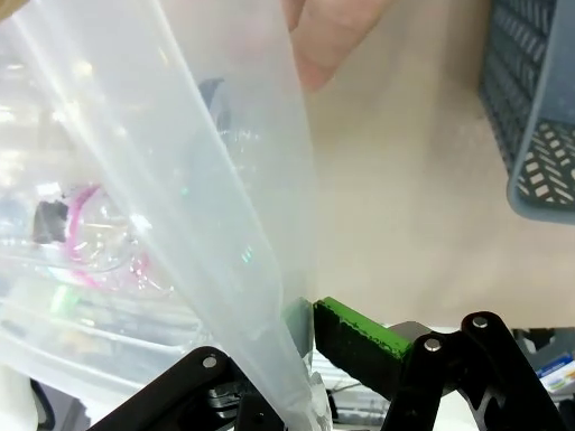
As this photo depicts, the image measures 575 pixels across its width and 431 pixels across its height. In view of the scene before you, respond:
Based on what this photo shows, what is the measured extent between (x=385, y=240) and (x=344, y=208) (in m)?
0.057

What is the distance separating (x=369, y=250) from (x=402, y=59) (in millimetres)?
201

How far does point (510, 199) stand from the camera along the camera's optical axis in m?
0.199

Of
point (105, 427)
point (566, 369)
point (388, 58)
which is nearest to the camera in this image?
point (105, 427)

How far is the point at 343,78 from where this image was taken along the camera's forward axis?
0.301 metres

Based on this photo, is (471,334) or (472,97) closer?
(471,334)

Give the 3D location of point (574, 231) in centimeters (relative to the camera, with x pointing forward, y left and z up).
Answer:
(35.4, -30.1, -1.8)

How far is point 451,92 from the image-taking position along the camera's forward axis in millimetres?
292

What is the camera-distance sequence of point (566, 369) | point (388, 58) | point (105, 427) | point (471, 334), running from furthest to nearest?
point (566, 369) > point (388, 58) > point (471, 334) > point (105, 427)

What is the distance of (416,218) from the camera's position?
0.377m

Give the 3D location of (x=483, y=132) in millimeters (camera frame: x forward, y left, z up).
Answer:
(309, -164, 69)

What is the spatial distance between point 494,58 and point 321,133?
15.4 cm

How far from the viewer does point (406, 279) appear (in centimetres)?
43.3

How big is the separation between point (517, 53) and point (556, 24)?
0.185 ft

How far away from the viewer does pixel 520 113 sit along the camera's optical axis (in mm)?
187

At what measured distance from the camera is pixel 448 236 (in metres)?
0.384

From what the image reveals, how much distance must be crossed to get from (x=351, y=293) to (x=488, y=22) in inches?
12.66

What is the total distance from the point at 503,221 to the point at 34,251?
41.7cm

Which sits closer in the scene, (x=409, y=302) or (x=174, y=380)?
(x=174, y=380)

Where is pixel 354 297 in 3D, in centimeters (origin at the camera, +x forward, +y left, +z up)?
(46.4, -7.8, -9.5)

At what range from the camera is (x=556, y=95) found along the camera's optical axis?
10.64 inches

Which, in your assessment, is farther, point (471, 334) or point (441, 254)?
point (441, 254)

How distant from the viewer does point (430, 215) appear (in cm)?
37.1
